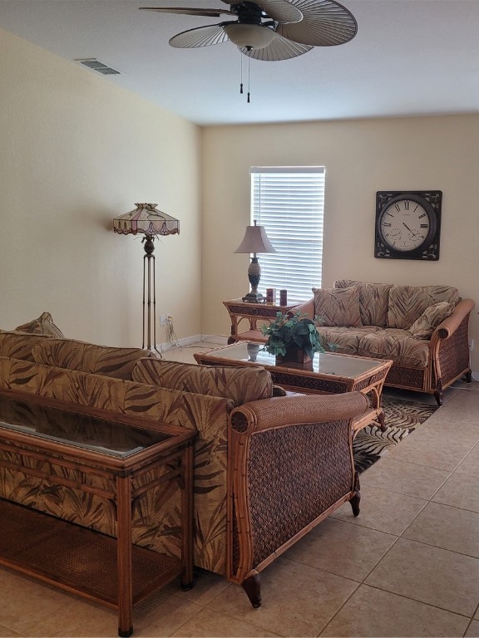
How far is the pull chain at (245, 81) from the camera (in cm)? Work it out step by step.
Endpoints: (246, 54), (246, 102)
True span ≈ 29.0 cm
Span in pixels = 102 - 54 = 48 px
Focal length ≈ 640 px
Distance from the camera = focal length × true span / span in pixels = 640 × 29.0 / 48 = 386.7 cm
